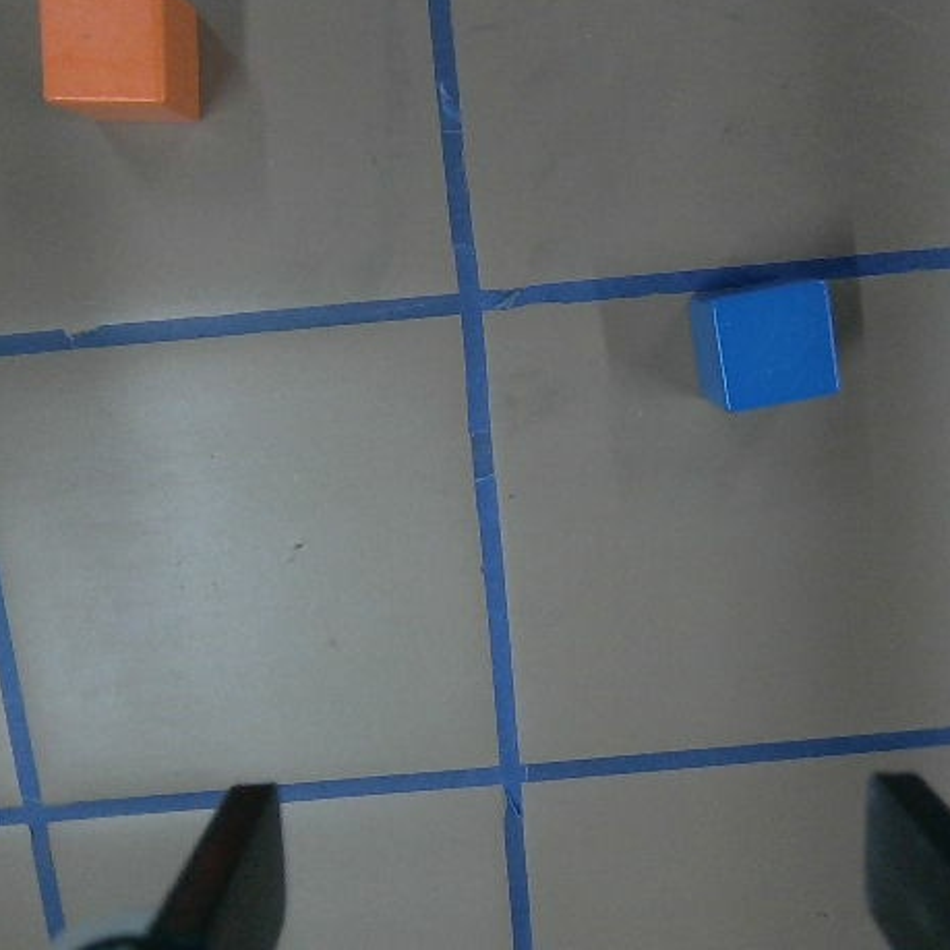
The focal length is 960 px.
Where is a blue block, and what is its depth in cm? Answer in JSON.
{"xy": [766, 350], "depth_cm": 40.5}
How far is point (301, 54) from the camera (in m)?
0.43
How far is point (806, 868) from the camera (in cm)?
50.4
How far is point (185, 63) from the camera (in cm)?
41.1
